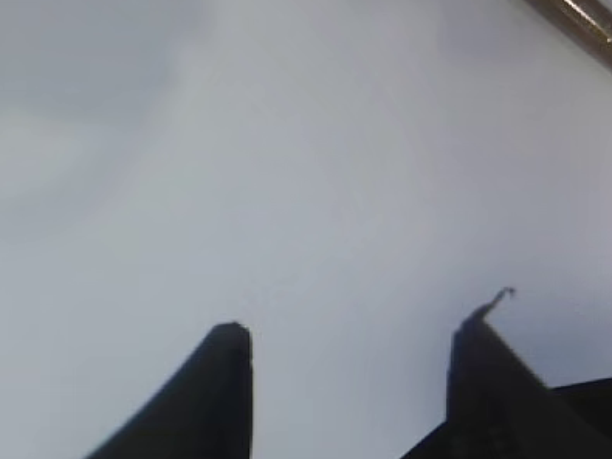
Seen from the camera, pixel (403, 327) lies at a depth of 0.28 m.
The real-world distance between pixel (166, 169) and pixel (146, 228) is approximately 0.02 m.
Going straight from pixel (524, 317) to pixel (403, 327) covers 0.05 m.
